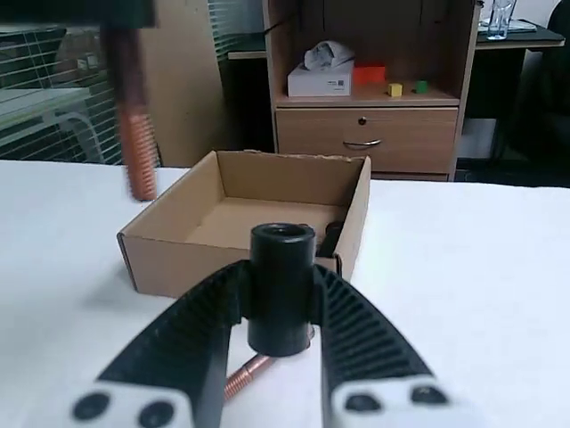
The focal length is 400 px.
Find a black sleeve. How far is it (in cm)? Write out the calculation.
Pixel: (282, 285)
Edges: (279, 357), (283, 223)
Size in the image = √((283 − 279)² + (357 − 223)²) = 134 px
Physical size ≈ 4.2 cm
Distance = focal length × physical size ÷ size in the image = 400 × 4.2 ÷ 134 = 12.5 cm
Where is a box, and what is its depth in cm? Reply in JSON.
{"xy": [178, 246], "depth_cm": 26.3}
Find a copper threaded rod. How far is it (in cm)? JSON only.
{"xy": [249, 374], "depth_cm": 22.0}
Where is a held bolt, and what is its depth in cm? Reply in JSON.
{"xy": [134, 124], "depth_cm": 12.1}
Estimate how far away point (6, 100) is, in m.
0.943
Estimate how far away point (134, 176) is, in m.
0.125
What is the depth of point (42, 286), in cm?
31.2
